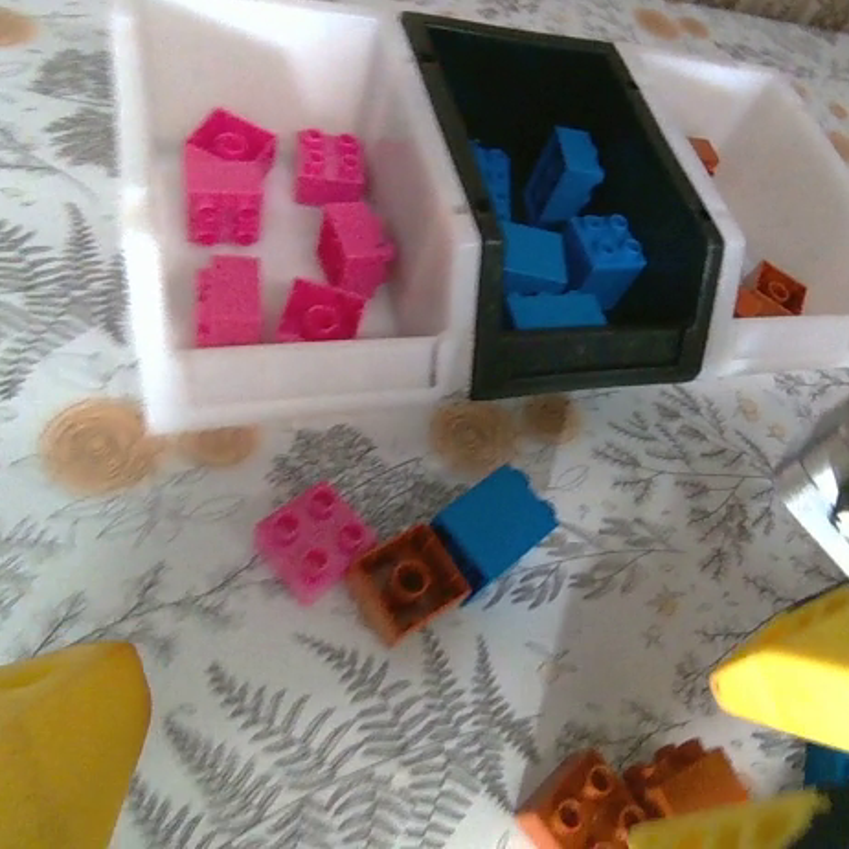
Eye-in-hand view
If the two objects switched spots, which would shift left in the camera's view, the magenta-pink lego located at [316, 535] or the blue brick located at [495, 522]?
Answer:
the blue brick
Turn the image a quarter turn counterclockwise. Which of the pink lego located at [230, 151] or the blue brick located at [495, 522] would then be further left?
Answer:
the pink lego
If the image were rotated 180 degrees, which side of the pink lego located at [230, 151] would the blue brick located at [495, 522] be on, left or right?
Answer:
left
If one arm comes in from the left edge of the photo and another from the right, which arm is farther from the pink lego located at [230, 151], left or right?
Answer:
right
